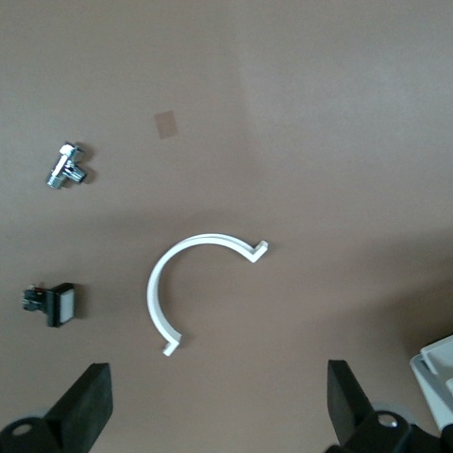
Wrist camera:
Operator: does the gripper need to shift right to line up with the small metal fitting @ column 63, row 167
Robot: Nope
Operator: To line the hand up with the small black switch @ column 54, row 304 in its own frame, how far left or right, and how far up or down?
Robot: Left by 228 millimetres and down by 55 millimetres
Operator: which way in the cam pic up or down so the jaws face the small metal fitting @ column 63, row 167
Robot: Up
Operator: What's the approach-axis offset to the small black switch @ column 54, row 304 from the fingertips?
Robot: 286 millimetres
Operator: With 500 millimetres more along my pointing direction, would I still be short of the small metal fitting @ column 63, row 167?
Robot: Nope
